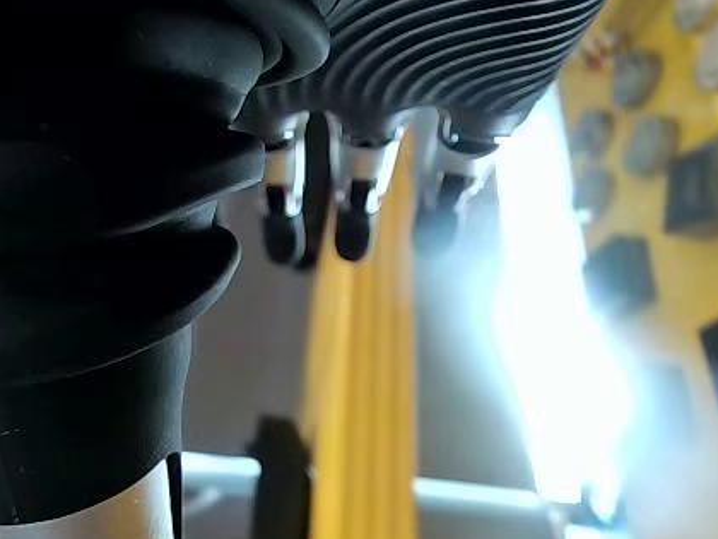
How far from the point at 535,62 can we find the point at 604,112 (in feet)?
2.850

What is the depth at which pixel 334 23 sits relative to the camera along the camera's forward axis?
0.236ft

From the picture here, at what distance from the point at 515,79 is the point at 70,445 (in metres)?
0.087

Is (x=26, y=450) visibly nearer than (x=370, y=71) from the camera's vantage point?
Yes

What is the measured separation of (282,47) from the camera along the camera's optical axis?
0.200ft

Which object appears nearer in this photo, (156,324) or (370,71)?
(156,324)

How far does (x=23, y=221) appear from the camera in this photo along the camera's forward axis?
44 millimetres

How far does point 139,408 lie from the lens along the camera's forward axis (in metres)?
0.060

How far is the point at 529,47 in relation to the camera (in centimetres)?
8.5

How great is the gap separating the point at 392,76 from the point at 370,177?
0.185 ft

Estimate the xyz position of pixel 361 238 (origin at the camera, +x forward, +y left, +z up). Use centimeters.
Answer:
(16.1, 0.0, 0.9)

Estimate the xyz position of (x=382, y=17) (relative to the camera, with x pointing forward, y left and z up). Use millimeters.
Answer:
(73, -3, 34)

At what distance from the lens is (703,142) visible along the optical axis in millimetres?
681

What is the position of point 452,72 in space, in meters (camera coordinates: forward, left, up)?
(0.087, -0.014, 0.031)

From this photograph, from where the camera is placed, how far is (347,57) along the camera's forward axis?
81 millimetres

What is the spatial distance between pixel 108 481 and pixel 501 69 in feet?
0.277

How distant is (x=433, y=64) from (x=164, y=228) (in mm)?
50

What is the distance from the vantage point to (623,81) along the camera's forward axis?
0.835m

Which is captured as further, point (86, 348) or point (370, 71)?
point (370, 71)

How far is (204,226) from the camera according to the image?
65 millimetres

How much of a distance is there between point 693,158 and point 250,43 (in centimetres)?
76.1
